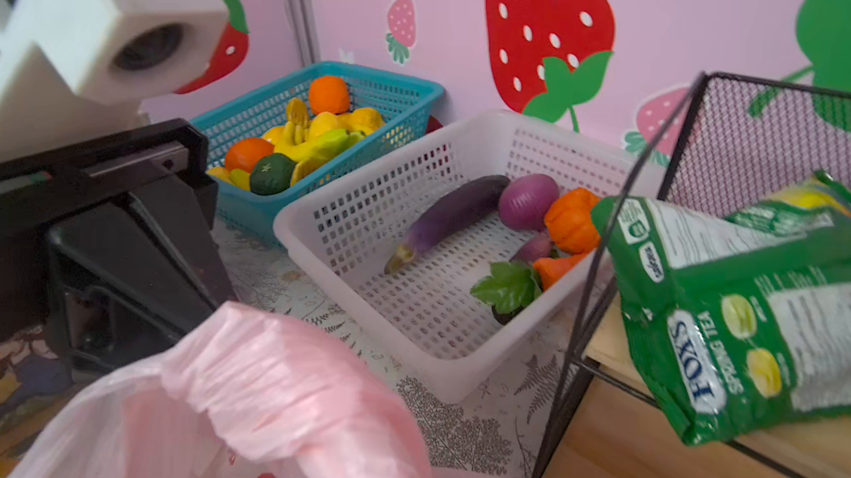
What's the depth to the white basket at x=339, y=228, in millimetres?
It's 484 millimetres away.
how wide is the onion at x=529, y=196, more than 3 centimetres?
Yes
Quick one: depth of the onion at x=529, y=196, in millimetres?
505 millimetres or so.
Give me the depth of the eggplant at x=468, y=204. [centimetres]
Close to 54.1 centimetres.
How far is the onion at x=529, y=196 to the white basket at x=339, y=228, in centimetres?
roughly 22.0 centimetres
